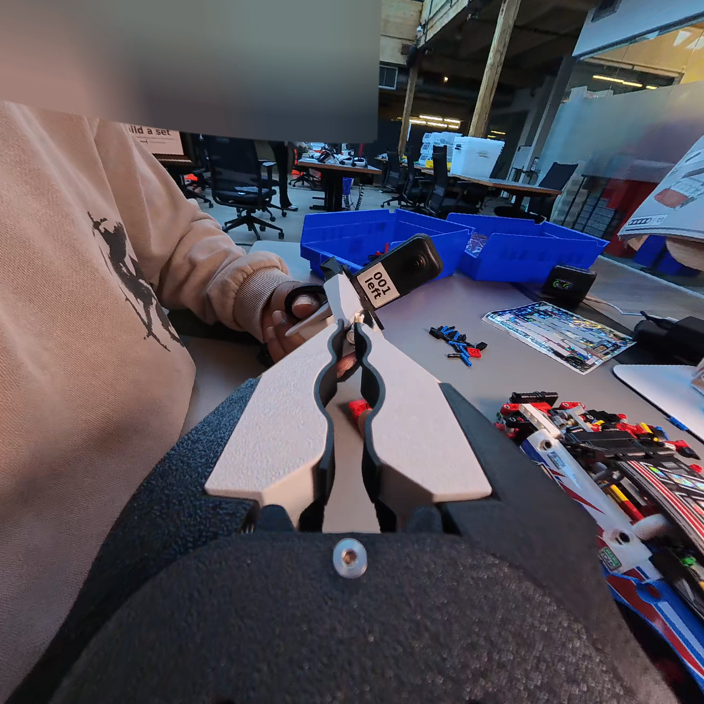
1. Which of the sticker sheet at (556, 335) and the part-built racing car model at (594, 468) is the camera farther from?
The sticker sheet
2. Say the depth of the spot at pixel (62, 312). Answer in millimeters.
166 mm
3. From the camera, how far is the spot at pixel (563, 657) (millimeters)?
40 mm
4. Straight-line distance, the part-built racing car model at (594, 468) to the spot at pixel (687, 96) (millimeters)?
5561 mm
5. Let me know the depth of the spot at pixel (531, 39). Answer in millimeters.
4918 mm
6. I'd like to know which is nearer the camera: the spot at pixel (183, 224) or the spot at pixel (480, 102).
The spot at pixel (183, 224)
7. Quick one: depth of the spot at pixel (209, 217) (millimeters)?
389 mm
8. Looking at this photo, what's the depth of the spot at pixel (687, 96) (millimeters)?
3297 mm
